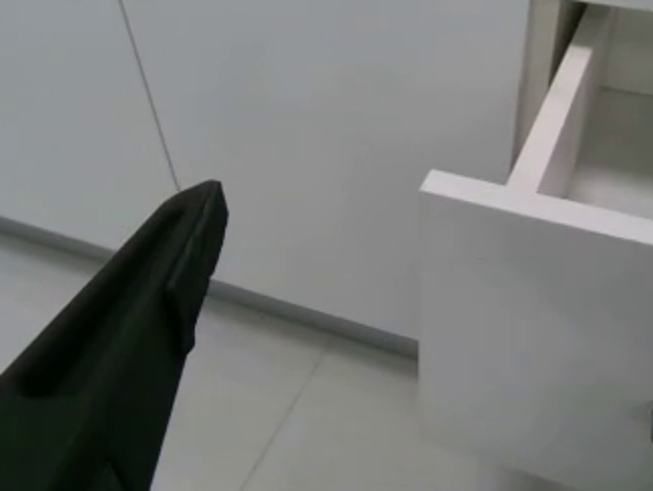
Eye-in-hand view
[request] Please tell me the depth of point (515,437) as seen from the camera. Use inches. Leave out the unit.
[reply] 15.3
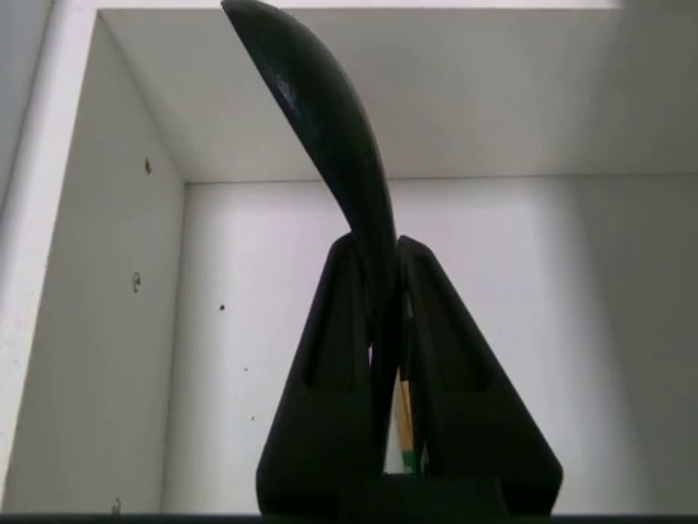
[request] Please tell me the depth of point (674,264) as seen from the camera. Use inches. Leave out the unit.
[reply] 10.9
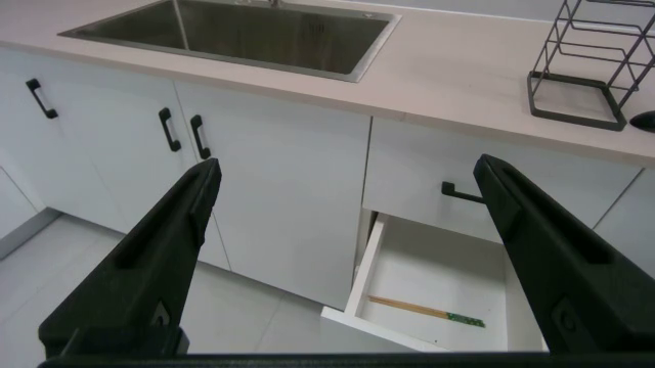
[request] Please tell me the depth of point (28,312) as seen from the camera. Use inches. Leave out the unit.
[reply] 39.5
